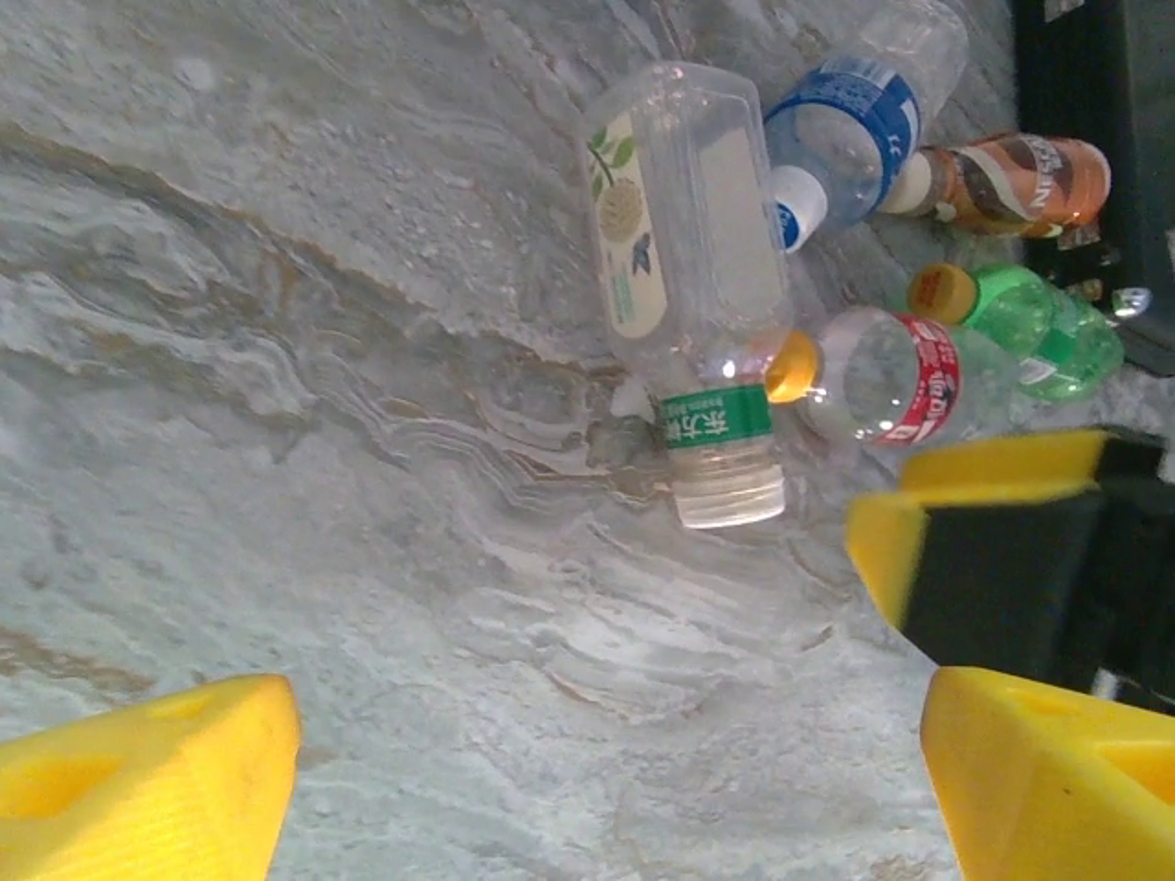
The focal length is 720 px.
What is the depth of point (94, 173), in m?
0.193
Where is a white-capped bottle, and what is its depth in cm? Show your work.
Pixel: (847, 129)
Endpoints: (810, 73), (904, 162)
Apparent size = √((904 - 810)² + (162 - 73)²) = 129 px
Physical size ≈ 5.6 cm
Distance from the camera = focal length · physical size / apparent size = 720 · 5.6 / 129 = 31.3 cm
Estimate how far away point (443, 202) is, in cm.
25.1
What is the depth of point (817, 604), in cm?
33.9
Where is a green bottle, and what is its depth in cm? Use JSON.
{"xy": [1067, 347], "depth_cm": 38.8}
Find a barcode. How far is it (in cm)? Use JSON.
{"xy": [867, 68], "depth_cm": 30.7}
